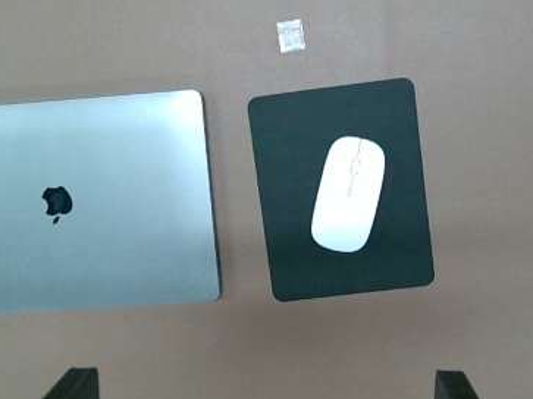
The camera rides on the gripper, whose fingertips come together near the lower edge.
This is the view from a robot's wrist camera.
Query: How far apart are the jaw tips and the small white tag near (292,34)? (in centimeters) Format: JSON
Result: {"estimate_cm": 44}
